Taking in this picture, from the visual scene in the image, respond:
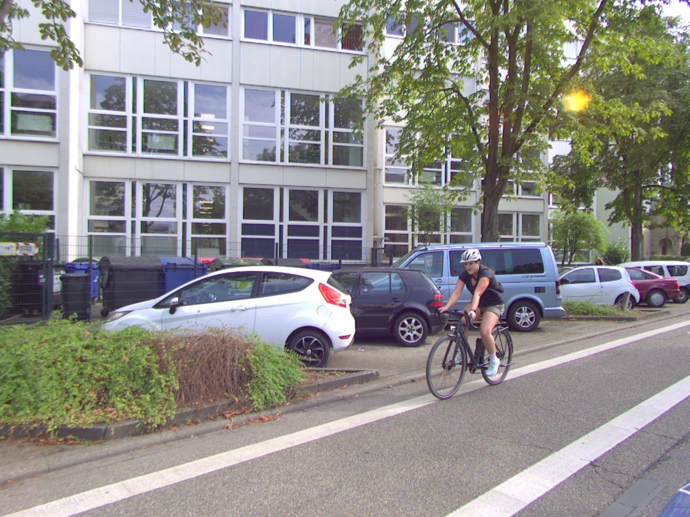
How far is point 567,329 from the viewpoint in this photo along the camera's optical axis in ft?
35.4

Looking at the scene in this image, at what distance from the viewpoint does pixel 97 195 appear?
1847 cm

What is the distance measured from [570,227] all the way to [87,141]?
26491 mm

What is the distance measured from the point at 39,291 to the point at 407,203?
598 inches

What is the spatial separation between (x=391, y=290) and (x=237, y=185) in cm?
1070

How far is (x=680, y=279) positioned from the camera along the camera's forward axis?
17.5 m

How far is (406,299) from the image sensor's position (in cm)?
876

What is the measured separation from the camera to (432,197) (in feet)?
66.5

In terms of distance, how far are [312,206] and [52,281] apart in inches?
493

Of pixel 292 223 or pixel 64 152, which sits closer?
pixel 64 152

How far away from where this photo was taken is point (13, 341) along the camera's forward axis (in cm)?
473

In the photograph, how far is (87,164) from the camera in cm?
1626

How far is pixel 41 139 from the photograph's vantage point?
47.0 ft

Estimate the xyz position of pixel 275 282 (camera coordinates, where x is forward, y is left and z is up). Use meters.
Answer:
(7.94, 1.17, -0.39)

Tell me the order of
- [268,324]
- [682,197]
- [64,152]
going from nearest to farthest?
1. [268,324]
2. [64,152]
3. [682,197]

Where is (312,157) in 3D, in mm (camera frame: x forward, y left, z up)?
(19101, 1348, 3955)

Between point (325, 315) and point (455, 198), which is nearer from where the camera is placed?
point (325, 315)

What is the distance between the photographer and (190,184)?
17.4 metres

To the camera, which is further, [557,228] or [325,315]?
[557,228]

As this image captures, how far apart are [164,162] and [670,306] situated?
18.3 meters

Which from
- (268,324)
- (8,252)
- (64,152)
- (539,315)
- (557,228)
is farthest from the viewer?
(557,228)

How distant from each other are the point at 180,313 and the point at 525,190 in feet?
86.4

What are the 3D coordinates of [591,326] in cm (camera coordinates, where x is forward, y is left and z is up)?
(1120, -560, -149)
